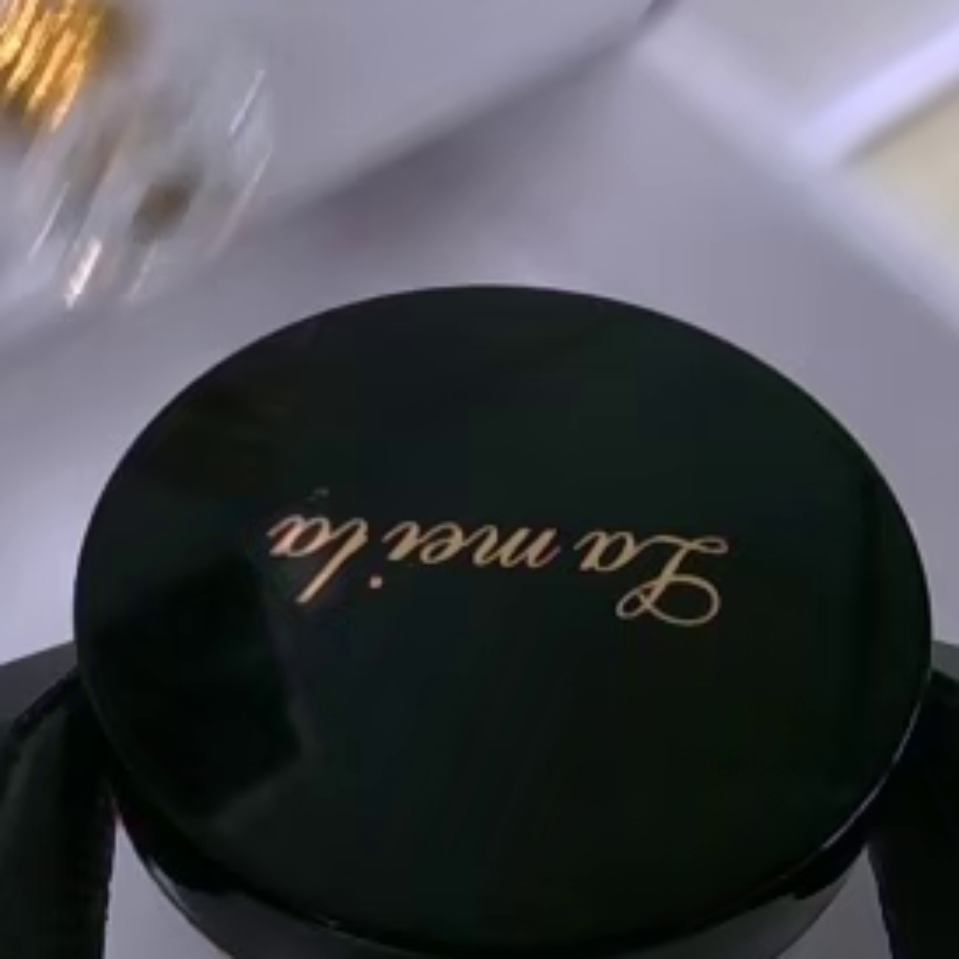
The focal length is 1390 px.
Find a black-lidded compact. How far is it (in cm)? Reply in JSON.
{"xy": [498, 652], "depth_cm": 8.1}
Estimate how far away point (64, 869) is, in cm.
8.2
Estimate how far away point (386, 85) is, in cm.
12.0
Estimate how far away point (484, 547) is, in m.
0.085
